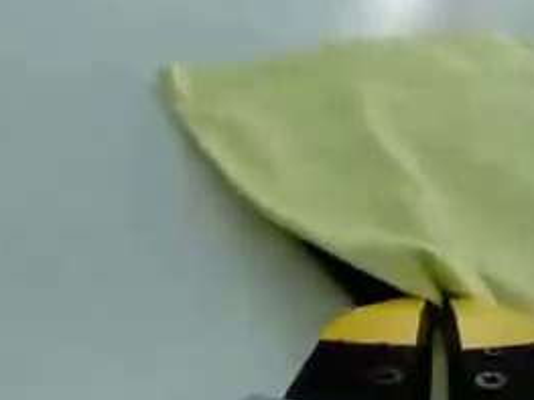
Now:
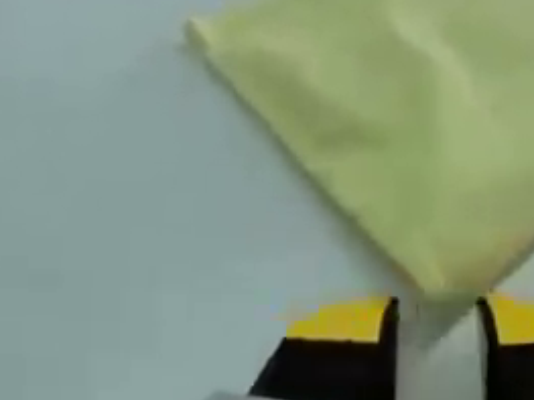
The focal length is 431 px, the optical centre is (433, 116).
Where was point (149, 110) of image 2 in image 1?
[103, 140]
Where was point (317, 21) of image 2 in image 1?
[294, 100]
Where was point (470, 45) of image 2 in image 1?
[441, 164]
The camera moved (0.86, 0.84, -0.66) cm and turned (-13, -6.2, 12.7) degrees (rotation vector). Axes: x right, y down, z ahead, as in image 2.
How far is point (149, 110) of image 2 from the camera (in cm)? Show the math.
In image 1: (103, 140)
Lens distortion: too large to triangulate
Depth by eye ≈ 18.0 cm
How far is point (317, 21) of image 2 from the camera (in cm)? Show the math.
In image 1: (294, 100)
Lens distortion: too large to triangulate
Depth by eye ≈ 23.5 cm
